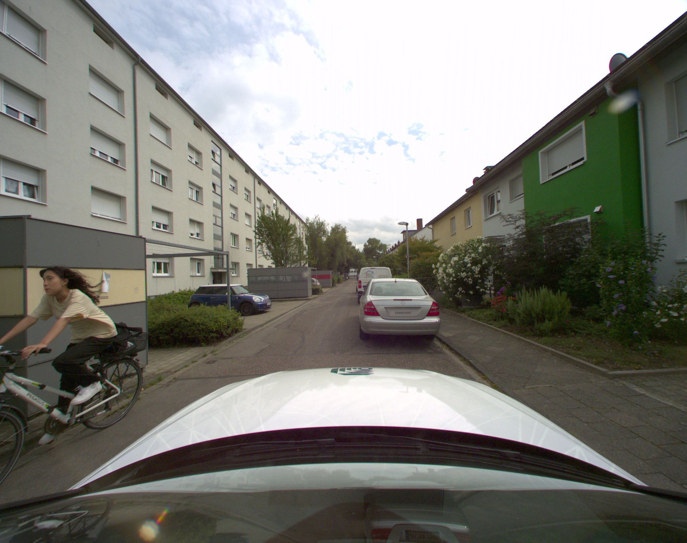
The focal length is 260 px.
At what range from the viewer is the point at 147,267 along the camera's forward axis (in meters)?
4.52

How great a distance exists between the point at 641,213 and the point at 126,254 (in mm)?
10883

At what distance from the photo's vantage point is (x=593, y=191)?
705 centimetres

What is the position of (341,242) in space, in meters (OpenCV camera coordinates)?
(-1.27, -5.15, 48.62)

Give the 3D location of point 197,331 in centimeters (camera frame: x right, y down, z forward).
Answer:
(-354, 143, 605)

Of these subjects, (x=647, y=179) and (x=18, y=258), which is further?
(x=647, y=179)

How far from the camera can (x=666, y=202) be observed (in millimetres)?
5839

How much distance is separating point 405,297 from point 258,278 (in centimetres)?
1600

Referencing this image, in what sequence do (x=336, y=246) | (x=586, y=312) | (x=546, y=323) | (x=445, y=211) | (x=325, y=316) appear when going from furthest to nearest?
(x=336, y=246)
(x=445, y=211)
(x=325, y=316)
(x=586, y=312)
(x=546, y=323)

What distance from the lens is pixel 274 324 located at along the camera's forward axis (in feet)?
28.4

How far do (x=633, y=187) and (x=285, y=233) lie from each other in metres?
21.5

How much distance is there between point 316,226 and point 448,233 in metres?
33.6

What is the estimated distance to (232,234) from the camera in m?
25.6

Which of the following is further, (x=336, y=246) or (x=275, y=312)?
(x=336, y=246)

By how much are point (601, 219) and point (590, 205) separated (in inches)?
21.2

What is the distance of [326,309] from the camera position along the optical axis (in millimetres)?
11801

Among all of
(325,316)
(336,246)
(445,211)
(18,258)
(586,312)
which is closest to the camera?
(18,258)

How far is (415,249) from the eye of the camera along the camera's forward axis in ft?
62.8

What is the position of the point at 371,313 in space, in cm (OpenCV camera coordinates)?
(49, 89, 535)

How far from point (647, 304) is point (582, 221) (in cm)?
394

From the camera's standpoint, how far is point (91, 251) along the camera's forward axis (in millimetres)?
3547

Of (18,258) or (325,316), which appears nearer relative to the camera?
(18,258)

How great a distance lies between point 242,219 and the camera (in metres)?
27.5
